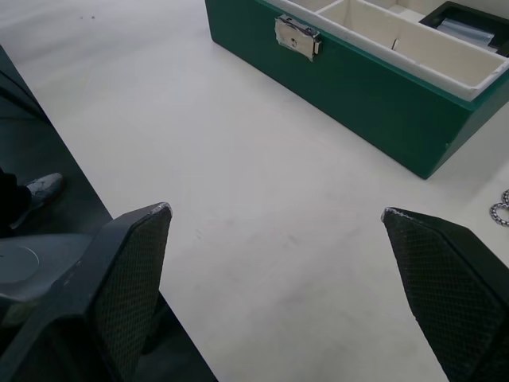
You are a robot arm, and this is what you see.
Input: Do you know how wide the box clasp at 298,36 is (inches)? Tell me briefly.
Output: 0.7 inches wide.
Input: What's the depth to the box clasp at 298,36 (inches)? Tell me briefly.
Output: Maybe 8.0 inches.
